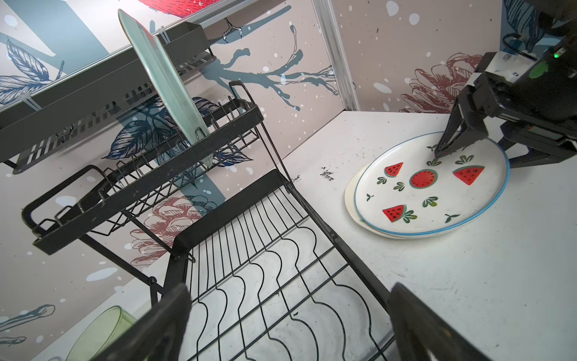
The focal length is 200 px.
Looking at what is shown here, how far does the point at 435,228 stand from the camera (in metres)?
0.277

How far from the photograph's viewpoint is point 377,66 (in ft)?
2.031

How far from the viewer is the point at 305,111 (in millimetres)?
734

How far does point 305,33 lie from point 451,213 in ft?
2.074

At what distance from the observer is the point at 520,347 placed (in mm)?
182

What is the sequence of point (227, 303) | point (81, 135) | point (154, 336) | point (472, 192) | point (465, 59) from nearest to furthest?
point (154, 336) < point (472, 192) < point (227, 303) < point (81, 135) < point (465, 59)

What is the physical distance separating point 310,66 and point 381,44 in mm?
223

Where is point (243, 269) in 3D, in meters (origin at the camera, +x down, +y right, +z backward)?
(0.159, -0.080, -0.369)

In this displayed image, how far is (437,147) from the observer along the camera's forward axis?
297mm

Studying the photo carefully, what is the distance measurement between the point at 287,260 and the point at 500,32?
554mm

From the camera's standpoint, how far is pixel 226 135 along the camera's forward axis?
9.08 inches

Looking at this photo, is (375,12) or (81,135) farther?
(375,12)

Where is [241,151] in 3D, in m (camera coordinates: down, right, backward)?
(-0.076, -0.148, -0.661)

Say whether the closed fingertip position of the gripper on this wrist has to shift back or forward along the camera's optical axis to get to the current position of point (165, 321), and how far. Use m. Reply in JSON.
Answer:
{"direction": "back", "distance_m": 0.017}

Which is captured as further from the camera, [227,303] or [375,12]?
[375,12]

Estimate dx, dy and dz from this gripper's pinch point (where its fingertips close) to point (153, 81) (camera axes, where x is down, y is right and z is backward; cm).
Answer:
(-13.7, -12.9, -10.3)

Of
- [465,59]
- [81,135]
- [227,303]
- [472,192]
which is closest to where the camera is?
[472,192]

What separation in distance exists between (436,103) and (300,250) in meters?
0.528

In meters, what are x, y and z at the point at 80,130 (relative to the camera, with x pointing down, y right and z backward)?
(-0.075, -0.365, -0.356)

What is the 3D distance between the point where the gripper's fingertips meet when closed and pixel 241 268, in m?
0.311

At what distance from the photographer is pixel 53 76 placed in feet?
1.408

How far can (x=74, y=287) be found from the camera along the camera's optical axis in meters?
0.528

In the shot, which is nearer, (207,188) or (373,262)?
(373,262)

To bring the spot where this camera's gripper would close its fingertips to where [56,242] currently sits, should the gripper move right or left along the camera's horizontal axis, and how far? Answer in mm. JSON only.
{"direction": "left", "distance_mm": 232}

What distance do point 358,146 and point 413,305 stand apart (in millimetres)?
497

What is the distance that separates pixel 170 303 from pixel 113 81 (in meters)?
0.416

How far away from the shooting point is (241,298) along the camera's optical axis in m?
0.324
